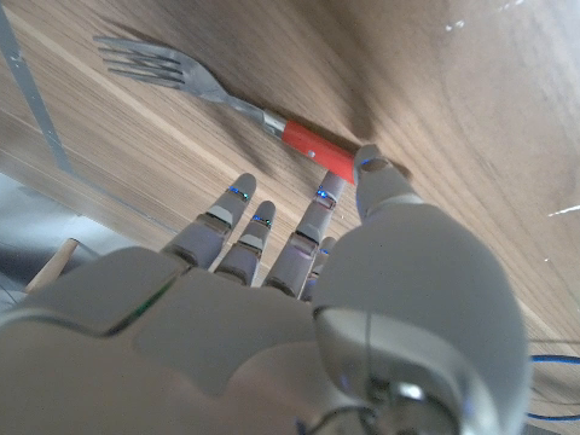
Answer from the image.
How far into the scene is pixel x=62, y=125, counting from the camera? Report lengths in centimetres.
29.7cm

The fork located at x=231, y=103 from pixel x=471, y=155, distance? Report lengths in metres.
0.137m

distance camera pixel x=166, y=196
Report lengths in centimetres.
34.6cm

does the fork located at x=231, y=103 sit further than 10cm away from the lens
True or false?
True

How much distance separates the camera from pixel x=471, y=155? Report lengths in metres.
0.131m

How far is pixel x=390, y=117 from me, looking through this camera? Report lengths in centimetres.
13.4cm

